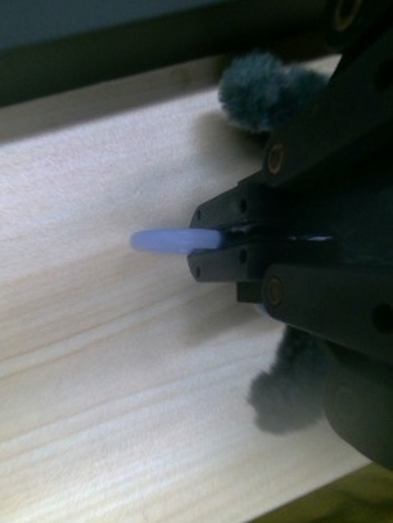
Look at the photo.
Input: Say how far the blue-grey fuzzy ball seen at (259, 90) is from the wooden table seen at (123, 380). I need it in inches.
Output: 3.5 inches
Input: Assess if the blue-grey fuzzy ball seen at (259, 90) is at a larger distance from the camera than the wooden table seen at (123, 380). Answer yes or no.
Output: no
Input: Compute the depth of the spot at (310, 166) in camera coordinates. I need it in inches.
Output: 2.4 inches
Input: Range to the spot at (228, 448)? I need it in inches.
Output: 4.8 inches
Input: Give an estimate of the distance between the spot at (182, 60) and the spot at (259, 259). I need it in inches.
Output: 2.8 inches
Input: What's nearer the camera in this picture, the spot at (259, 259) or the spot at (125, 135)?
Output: the spot at (259, 259)
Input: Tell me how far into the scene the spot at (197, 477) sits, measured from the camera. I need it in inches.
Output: 4.7 inches
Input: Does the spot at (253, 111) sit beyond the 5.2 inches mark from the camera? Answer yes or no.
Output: no
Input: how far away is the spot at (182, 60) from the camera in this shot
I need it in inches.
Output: 4.3 inches
